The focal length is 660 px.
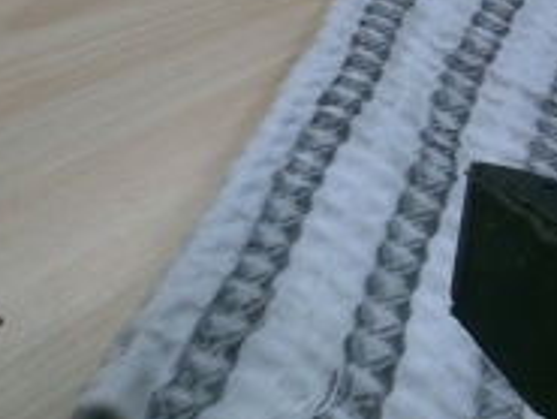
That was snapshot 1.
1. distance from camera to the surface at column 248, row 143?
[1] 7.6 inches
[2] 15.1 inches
1
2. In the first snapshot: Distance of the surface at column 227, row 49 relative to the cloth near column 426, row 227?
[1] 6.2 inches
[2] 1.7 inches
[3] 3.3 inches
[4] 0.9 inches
3
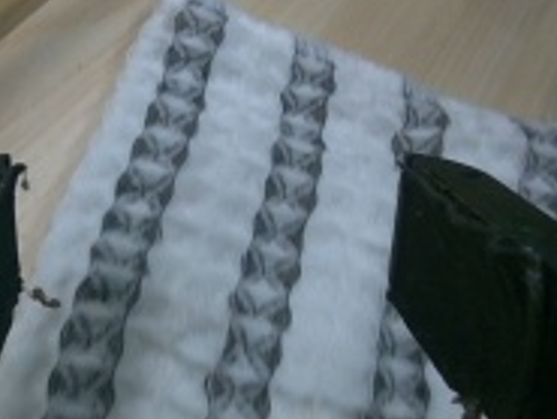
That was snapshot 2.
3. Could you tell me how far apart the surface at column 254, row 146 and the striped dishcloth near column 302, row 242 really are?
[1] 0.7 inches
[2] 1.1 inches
2
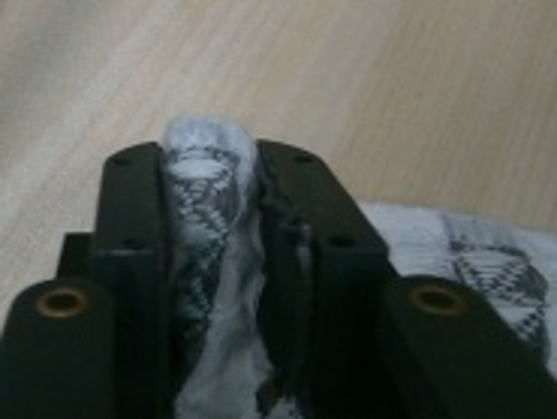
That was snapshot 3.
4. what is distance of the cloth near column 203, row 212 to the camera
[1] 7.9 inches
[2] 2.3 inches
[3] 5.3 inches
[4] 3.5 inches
4
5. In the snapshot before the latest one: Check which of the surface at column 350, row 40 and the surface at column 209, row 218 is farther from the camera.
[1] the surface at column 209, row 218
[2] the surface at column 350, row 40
2
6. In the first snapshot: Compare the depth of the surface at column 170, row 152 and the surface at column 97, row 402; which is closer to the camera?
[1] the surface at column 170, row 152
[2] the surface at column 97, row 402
2
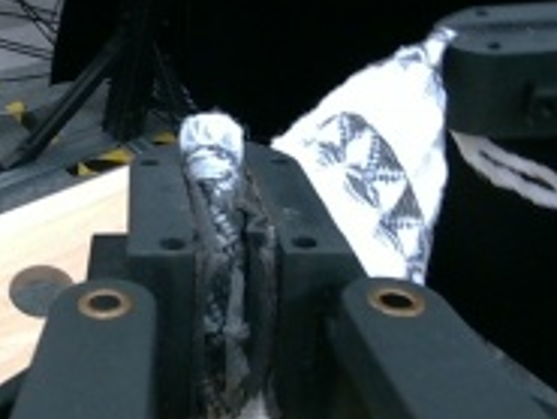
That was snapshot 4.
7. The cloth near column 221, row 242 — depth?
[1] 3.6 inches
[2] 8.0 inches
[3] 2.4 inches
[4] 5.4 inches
1
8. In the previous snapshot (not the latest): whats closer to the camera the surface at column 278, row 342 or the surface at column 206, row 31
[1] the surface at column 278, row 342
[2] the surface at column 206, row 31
1
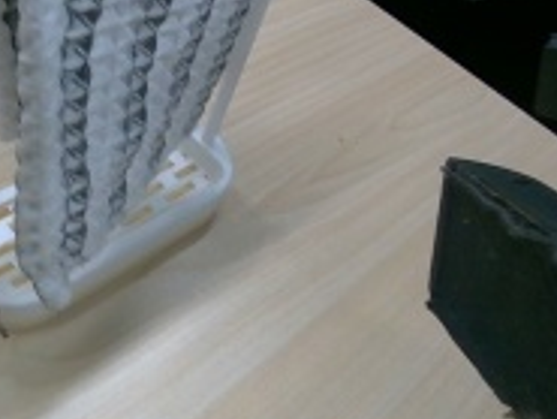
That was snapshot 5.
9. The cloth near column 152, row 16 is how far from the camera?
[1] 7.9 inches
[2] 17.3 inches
1
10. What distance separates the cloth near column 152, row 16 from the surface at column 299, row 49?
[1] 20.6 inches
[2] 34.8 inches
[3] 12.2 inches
3
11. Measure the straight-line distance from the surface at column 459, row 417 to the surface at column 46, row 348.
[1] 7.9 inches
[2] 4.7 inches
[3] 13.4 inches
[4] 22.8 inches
1
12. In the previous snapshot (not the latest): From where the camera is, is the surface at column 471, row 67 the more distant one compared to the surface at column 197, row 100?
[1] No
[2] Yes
1
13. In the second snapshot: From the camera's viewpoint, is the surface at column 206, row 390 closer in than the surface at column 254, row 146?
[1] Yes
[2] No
1
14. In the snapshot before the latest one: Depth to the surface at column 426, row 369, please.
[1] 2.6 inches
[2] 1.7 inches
1
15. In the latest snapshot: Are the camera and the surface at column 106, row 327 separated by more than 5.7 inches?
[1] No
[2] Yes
2
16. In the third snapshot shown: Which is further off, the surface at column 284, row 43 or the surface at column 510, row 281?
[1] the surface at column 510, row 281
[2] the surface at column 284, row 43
2
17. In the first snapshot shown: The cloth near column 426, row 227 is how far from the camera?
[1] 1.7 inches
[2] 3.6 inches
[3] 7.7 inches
3
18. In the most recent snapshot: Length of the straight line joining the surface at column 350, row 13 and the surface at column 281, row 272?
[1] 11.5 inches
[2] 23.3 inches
1
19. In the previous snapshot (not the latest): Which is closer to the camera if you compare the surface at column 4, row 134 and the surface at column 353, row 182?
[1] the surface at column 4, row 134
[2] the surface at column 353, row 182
2
